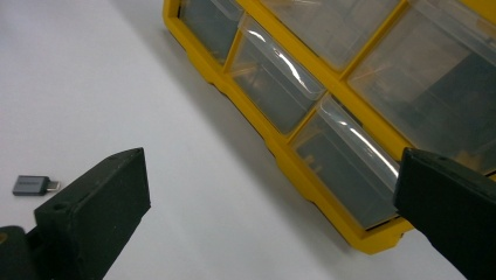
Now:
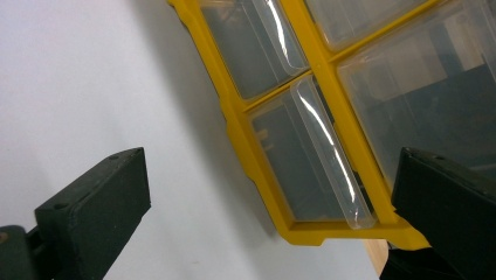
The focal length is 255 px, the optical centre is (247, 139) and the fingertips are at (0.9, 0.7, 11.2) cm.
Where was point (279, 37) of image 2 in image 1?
[294, 75]
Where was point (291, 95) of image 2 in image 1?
[320, 115]
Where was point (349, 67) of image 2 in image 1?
[357, 77]
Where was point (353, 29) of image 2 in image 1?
[351, 48]
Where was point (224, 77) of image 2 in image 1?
[263, 123]
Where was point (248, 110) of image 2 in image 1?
[290, 141]
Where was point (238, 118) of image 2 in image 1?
[283, 150]
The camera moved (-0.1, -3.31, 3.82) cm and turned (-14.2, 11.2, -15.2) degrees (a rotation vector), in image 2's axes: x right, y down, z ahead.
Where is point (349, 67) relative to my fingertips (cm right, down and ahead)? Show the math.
Same point in image 1: (357, 77)
Lens distortion: small
Without the rotation = (357, 77) rotated by (14.2, -11.2, 15.2) degrees = (329, 38)
Parallax in y = 38 − 67 = -29 px
Pixels from centre = 38 − 139 = -101 px
Depth = (focal length × move down − pixels from centre × move ahead) / parallax = (255 × (-3.31) − (-101) × 3.82) / (-29) = (-844.05 − (-385.82)) / (-29) = -458.23 / (-29) = 15.8 cm
Right of the camera = (x − centre x) × depth / focal length = (349 − 247) × 15.8 / 255 = 6.3 cm
Down from the camera = (y − centre y) × depth / focal length = (67 − 139) × 15.8 / 255 = -4.5 cm
Offset = (right, down, depth) − fingertips = (6.3, -4.5, 15.8) − (0.9, 0.7, 11.2) = (5.4, -5.2, 4.6) cm
Between the fingers? no
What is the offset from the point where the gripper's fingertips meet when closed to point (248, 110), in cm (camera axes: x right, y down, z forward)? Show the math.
Same point in image 1: (290, 141)
Lens distortion: small
Without the rotation = (290, 141) rotated by (14.2, -11.2, 15.2) degrees = (247, 82)
Parallax in y = 82 − 110 = -28 px
Pixels from centre = 82 − 139 = -57 px
Depth = (focal length × move down − pixels from centre × move ahead) / parallax = (255 × (-3.31) − (-57) × 3.82) / (-28) = (-844.05 − (-217.74)) / (-28) = -626.31 / (-28) = 22.4 cm
Right of the camera = (x − centre x) × depth / focal length = (248 − 247) × 22.4 / 255 = 0.1 cm
Down from the camera = (y − centre y) × depth / focal length = (110 − 139) × 22.4 / 255 = -2.5 cm
Offset = (right, down, depth) − fingertips = (0.1, -2.5, 22.4) − (0.9, 0.7, 11.2) = (-0.8, -3.2, 11.2) cm
Between the fingers? no
